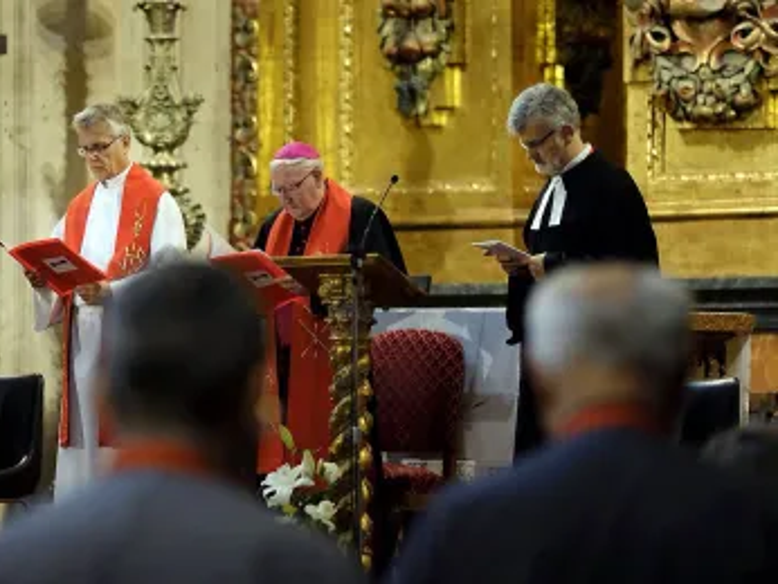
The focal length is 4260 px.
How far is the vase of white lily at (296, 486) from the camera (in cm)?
1251.0
